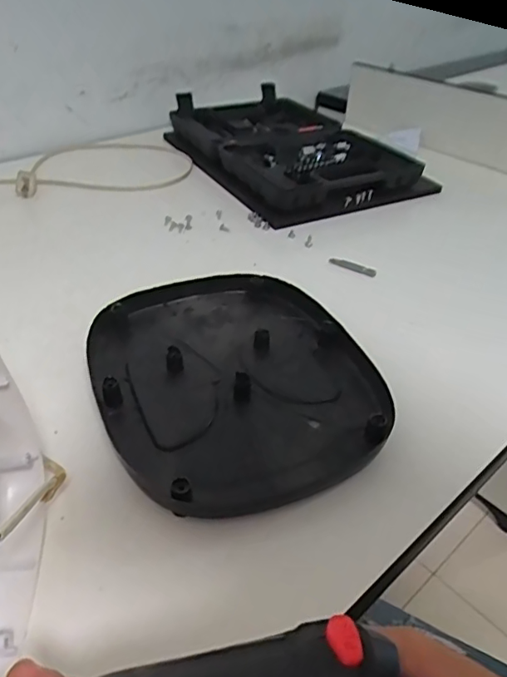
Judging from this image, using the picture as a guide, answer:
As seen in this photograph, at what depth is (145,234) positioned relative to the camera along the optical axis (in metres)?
0.590

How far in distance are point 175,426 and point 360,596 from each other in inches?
5.90

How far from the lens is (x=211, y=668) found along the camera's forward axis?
17.3 centimetres

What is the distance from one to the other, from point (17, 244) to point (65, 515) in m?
0.353

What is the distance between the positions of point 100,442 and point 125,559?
0.079 m

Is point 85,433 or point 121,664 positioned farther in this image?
point 85,433

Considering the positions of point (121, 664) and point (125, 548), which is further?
point (125, 548)

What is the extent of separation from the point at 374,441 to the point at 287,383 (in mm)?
80

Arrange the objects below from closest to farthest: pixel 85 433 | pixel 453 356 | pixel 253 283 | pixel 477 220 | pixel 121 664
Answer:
pixel 121 664 → pixel 85 433 → pixel 253 283 → pixel 477 220 → pixel 453 356

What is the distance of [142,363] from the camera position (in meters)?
0.395

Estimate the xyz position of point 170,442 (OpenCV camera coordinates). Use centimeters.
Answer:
(-5.3, 6.6, 33.8)

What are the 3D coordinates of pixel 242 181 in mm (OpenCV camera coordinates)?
(-14, -190, 642)

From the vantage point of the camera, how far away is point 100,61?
72.3 centimetres

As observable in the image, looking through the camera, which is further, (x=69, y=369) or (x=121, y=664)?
(x=69, y=369)

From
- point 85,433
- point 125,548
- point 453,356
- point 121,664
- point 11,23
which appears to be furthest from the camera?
point 453,356

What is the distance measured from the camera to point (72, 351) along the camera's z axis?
0.400m

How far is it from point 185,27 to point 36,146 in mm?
301

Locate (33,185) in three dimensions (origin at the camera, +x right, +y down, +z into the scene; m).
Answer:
(-0.265, -0.185, 0.639)

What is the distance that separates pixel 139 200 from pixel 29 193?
0.131 metres

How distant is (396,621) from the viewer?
0.486 meters

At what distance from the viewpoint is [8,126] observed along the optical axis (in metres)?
0.744

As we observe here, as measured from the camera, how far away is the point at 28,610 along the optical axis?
258 mm

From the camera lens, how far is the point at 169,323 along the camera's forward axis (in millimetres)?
436
